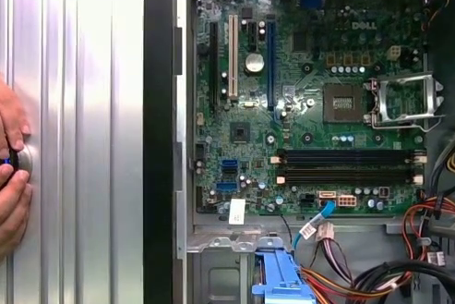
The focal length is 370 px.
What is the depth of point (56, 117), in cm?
40.8
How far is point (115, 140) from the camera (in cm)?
40.8
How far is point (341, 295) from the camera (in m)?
0.330
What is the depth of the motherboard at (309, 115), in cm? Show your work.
True size ~ 22.6 cm
Edges: (309, 213), (310, 1)
Apparent size = sqrt((310 - 309)**2 + (213 - 1)**2) = 212 px
Distance = focal length * true size / apparent size = 370 * 22.6 / 212 = 39.4 cm
